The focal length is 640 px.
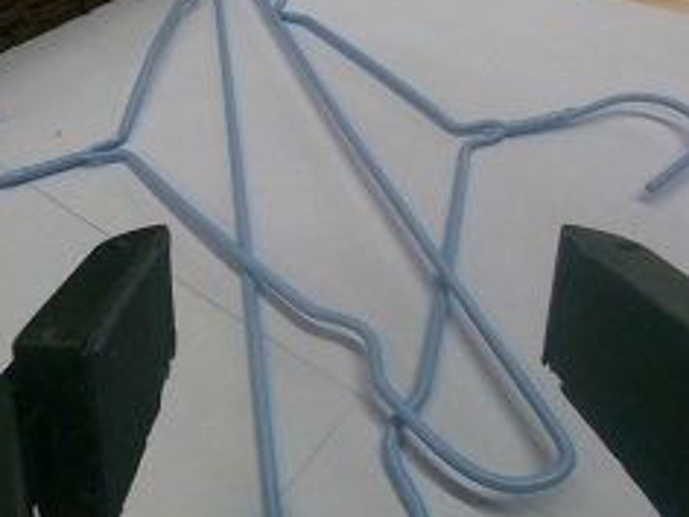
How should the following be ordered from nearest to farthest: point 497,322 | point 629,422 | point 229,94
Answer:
point 629,422 < point 497,322 < point 229,94

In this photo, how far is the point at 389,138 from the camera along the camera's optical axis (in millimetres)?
286

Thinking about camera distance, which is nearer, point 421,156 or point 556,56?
point 421,156

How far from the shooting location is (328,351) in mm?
211

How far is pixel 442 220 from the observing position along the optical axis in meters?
0.251

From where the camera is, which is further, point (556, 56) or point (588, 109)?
point (556, 56)

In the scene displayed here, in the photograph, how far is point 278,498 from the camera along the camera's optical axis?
178 millimetres

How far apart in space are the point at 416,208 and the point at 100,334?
19.8 cm

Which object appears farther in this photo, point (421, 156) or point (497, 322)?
point (421, 156)

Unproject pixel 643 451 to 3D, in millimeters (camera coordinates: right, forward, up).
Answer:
(37, 82, -24)

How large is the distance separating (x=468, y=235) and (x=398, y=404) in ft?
0.264

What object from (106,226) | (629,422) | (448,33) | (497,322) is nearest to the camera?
(629,422)

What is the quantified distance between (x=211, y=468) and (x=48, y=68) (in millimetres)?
252

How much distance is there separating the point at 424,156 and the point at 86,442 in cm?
22.7

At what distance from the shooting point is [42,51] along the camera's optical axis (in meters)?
0.344

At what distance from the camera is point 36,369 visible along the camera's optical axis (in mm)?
66

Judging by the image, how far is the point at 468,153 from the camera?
276 mm

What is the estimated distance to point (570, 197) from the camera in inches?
10.18

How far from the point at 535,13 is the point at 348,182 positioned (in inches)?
6.90

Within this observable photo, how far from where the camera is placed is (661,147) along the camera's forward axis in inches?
10.94

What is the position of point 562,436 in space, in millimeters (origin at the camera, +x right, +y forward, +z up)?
(62, 187, -51)

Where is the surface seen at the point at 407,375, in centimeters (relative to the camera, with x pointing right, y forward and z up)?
(2.0, 20.5, -3.7)
